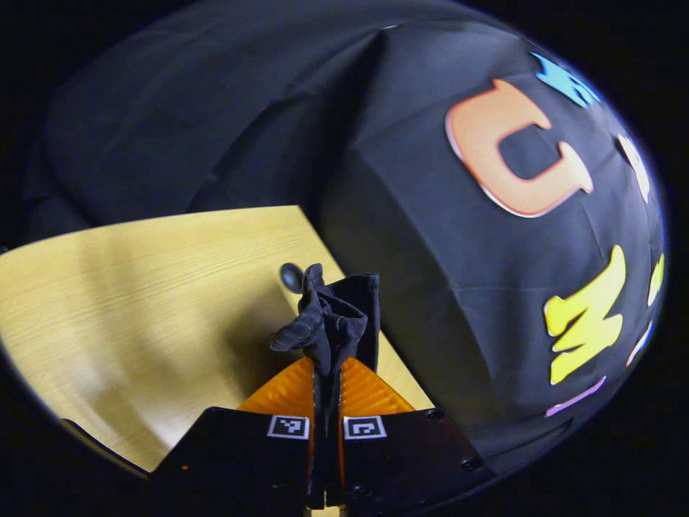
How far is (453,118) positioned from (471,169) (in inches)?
4.53

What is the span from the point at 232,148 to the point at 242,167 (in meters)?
0.064

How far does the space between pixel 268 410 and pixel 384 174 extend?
1.342 ft

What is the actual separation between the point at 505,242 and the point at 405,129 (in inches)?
11.39

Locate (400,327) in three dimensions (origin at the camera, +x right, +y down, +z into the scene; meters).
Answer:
(0.120, 0.165, 0.461)

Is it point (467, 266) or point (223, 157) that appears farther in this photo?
point (223, 157)

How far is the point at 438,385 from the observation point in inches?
18.01

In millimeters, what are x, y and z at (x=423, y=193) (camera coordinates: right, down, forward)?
(138, -128, 371)

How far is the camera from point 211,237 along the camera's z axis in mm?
265

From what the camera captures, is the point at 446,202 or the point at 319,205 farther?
the point at 319,205

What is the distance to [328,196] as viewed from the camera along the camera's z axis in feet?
1.437

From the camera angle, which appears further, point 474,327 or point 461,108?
point 474,327

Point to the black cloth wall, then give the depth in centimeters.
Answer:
(463, 288), 38.0 centimeters

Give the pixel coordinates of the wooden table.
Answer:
(148, 301)

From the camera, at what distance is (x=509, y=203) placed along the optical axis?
1.052 feet

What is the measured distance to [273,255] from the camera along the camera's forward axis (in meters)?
0.345

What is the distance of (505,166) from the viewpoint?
30.3 centimetres

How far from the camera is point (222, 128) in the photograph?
0.407 meters

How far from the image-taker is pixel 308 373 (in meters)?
0.110

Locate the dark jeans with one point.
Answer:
[327, 319]
